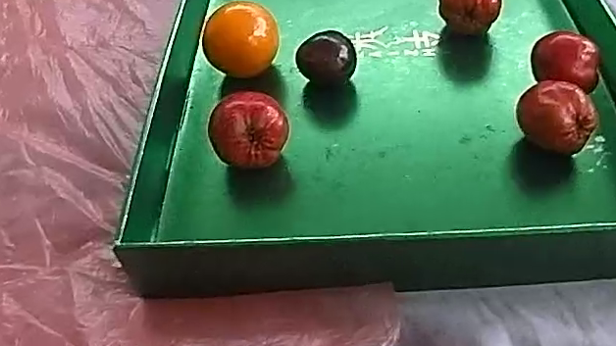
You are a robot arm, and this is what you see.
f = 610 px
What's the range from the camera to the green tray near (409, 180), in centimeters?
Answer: 24.6 centimeters.
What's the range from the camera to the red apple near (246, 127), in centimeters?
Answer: 24.1 centimeters.
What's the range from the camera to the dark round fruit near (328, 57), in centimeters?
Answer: 27.2 centimeters.
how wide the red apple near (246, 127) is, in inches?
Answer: 1.3 inches.
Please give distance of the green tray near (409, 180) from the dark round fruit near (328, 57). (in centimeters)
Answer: 7.2 centimeters.
